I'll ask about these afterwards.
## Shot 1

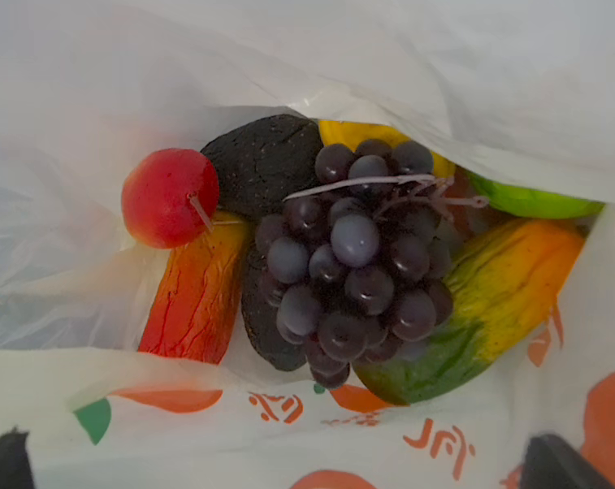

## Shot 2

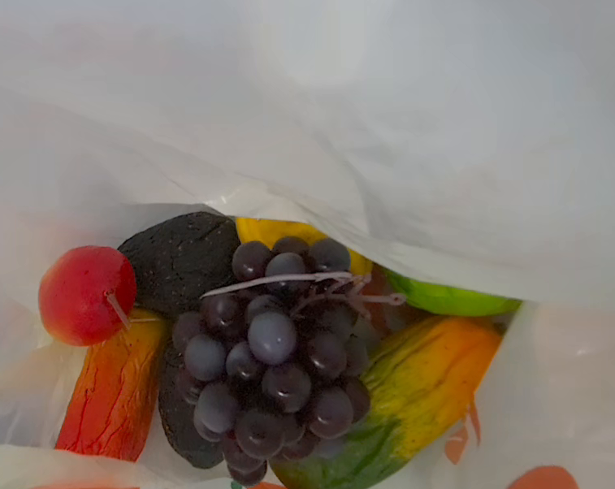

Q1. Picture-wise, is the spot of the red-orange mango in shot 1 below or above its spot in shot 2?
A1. above

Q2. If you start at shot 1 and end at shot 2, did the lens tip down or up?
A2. up

